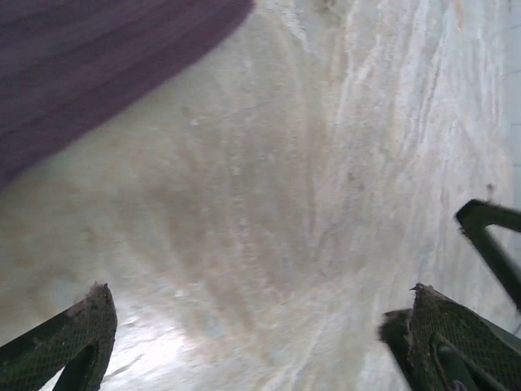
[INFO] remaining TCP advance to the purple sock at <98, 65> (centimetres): 4.3
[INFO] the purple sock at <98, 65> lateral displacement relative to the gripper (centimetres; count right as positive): -5.5
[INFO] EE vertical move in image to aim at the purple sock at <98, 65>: up
